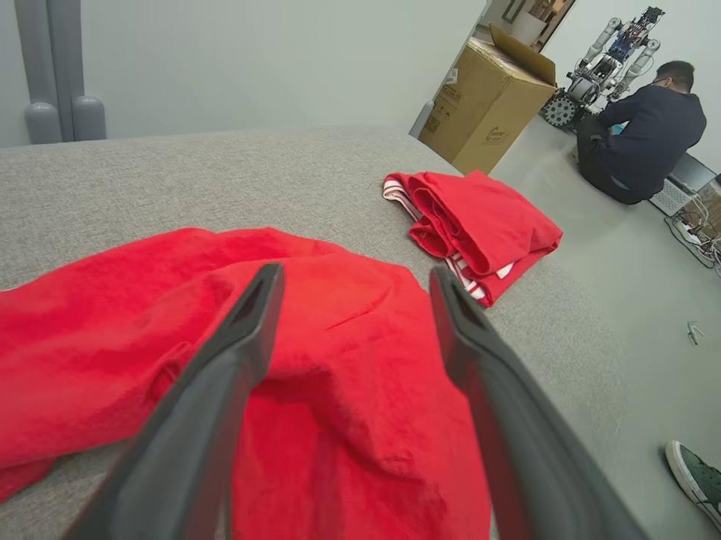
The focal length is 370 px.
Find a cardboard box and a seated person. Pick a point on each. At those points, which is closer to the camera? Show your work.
Cardboard box: pixel (488, 105), depth: about 95.1 cm
Seated person: pixel (647, 142), depth: about 155.9 cm
Comparison: 95.1 < 155.9
Answer: cardboard box
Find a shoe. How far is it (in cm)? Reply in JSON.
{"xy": [698, 480], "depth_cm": 66.9}
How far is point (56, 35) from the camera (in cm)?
42.5
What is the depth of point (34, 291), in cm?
15.4
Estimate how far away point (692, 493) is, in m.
0.67
